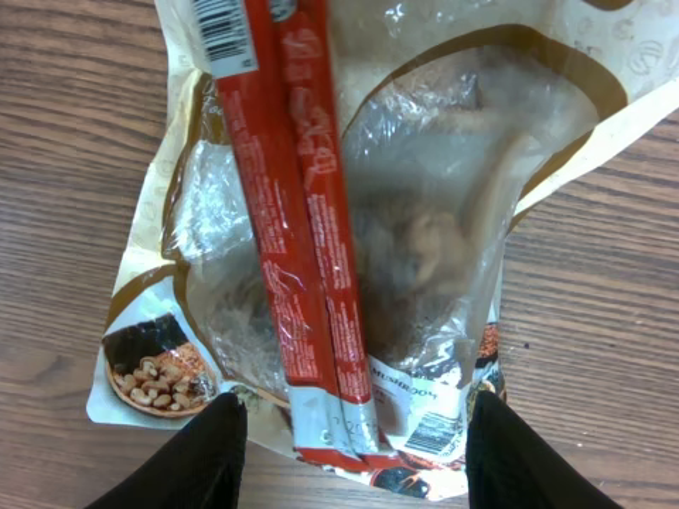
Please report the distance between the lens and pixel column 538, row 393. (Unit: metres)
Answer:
0.176 m
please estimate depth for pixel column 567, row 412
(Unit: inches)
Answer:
7.0 in
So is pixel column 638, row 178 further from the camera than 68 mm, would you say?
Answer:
yep
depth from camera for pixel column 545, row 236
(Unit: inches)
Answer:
5.7 in
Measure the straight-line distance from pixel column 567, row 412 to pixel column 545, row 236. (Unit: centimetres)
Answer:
8.0 cm
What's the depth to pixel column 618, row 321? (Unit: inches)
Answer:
6.1 in
